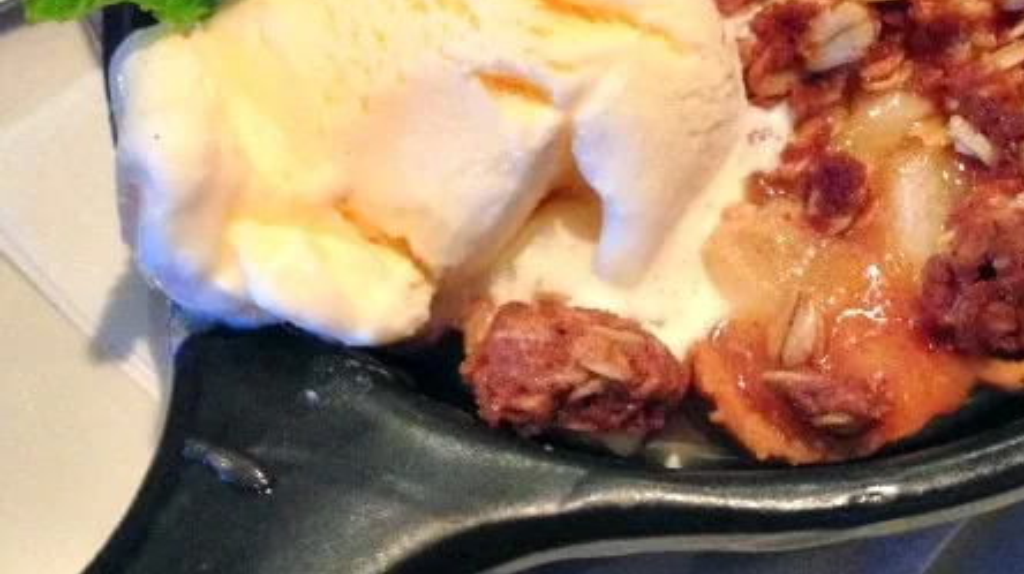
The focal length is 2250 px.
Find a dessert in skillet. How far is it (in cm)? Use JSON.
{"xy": [702, 21], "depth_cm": 27.7}
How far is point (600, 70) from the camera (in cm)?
26.8
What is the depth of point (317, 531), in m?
0.256
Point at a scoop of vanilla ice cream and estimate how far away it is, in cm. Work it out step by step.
Location: (423, 100)
Edge pixels: (123, 201), (709, 3)
Span in the image = √((709 - 123)² + (201 - 3)²) = 619 px
Real span ≈ 7.4 cm
Depth = focal length × real span / span in the image = 2250 × 7.4 / 619 = 26.9 cm
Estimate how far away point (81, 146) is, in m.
0.329
